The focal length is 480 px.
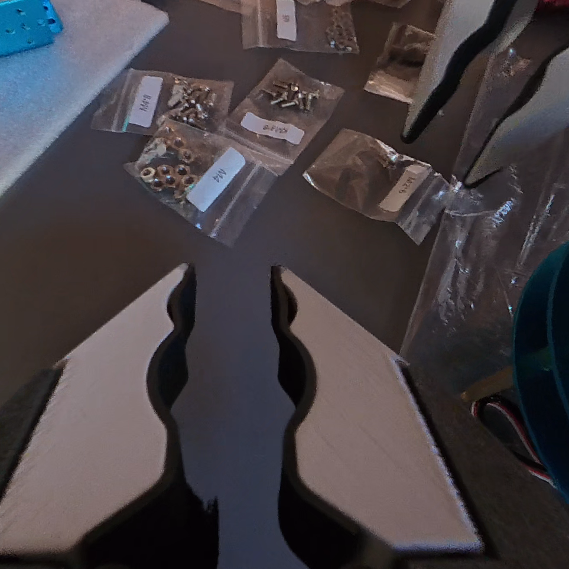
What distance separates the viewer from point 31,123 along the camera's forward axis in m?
0.209

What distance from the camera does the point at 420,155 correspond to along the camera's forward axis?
23.7 centimetres

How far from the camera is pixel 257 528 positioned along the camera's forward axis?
15.2 centimetres

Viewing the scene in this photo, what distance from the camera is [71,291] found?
7.05 inches

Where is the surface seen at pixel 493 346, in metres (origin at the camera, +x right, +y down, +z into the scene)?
(0.081, 0.026, 0.196)

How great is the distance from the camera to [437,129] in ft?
0.809

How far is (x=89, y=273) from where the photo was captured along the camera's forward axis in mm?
184

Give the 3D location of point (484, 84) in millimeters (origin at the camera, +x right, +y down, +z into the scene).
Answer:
(101, -102, 266)

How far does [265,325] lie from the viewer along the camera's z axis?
7.32 inches

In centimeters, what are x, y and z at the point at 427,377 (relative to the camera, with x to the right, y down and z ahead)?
(2.7, 1.8, 9.4)

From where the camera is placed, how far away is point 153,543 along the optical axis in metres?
0.067

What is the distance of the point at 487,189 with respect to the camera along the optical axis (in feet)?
0.765
